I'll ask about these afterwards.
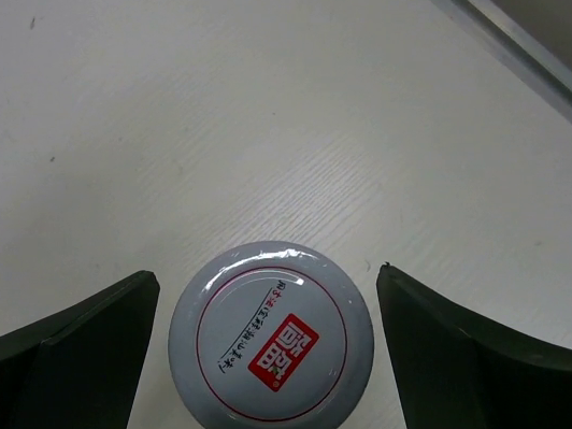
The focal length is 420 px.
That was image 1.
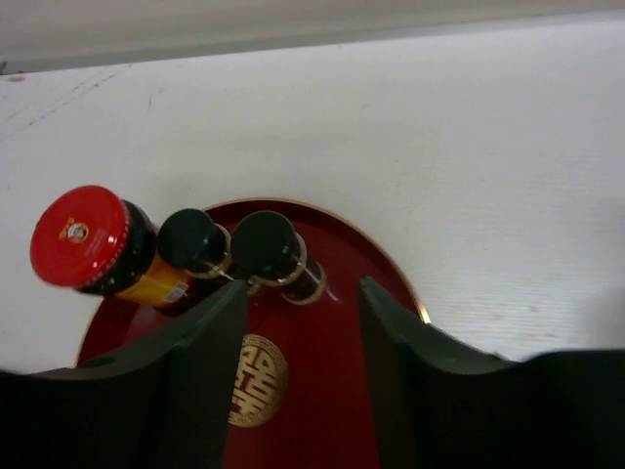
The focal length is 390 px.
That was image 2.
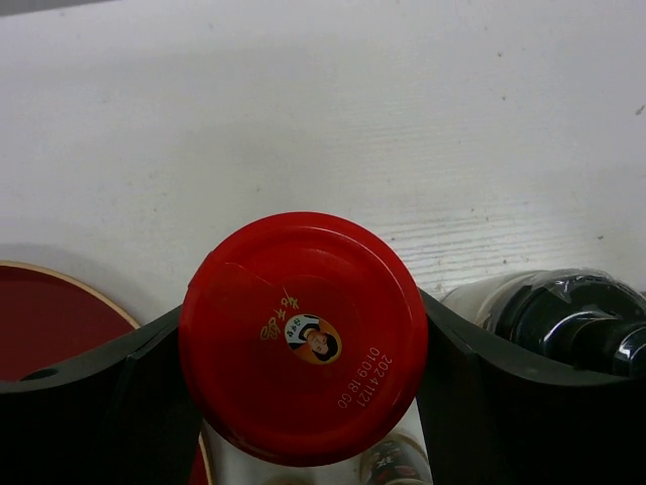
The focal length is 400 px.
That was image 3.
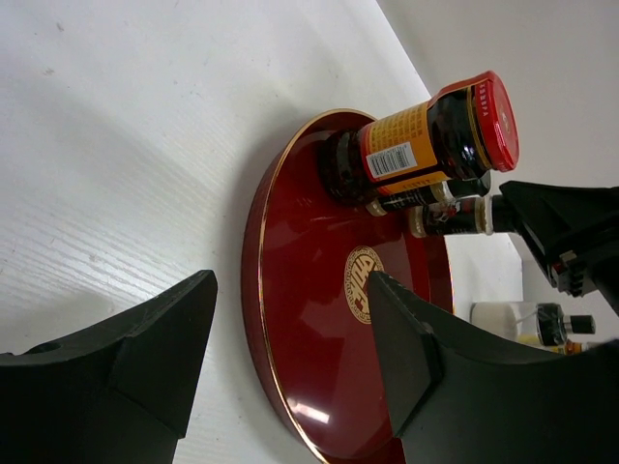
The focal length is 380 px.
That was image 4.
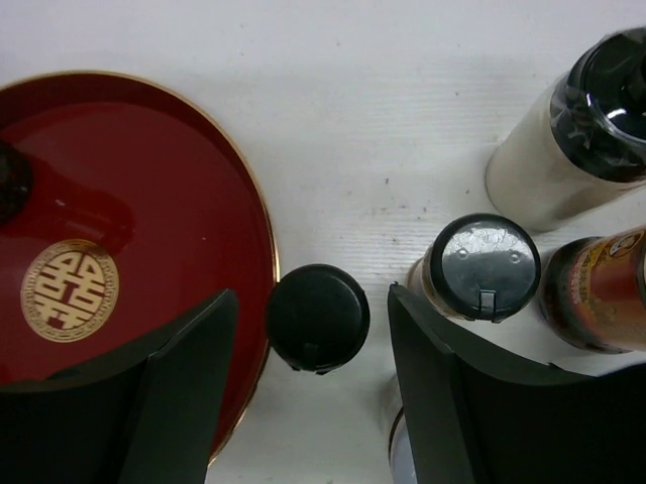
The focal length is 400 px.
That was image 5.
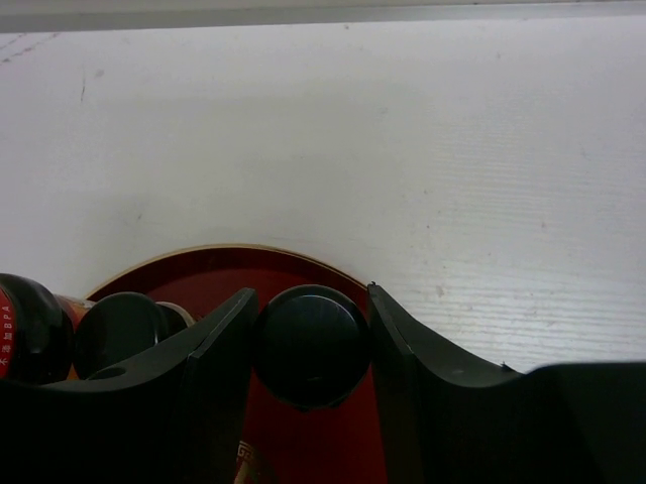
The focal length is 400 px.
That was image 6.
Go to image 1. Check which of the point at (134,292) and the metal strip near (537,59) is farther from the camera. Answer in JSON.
{"value": "metal strip near (537,59)"}

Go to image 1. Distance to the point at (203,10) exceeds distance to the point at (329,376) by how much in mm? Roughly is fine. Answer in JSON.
{"value_mm": 139}

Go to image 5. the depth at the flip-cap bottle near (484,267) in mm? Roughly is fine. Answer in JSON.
{"value_mm": 148}

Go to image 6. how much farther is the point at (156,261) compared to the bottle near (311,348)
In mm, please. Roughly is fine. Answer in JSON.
{"value_mm": 119}

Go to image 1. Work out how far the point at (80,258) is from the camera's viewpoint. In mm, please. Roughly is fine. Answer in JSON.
{"value_mm": 225}

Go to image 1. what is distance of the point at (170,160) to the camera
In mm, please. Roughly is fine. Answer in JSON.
{"value_mm": 237}

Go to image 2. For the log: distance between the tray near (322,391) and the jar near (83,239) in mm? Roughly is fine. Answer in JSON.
{"value_mm": 198}

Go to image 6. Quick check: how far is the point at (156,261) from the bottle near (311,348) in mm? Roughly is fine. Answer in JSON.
{"value_mm": 159}

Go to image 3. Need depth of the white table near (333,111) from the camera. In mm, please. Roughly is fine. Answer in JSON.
{"value_mm": 270}

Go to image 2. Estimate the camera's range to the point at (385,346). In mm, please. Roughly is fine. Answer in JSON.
{"value_mm": 87}

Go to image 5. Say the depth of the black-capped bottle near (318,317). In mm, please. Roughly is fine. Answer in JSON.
{"value_mm": 150}

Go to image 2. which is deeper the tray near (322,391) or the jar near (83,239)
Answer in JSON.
{"value": "tray"}

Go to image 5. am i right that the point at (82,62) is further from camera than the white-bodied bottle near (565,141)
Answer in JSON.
{"value": true}

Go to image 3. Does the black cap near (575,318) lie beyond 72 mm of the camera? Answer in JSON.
{"value": true}

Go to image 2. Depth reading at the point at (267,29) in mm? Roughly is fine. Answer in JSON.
{"value_mm": 440}

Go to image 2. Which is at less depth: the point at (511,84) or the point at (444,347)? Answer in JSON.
{"value": "point at (444,347)"}

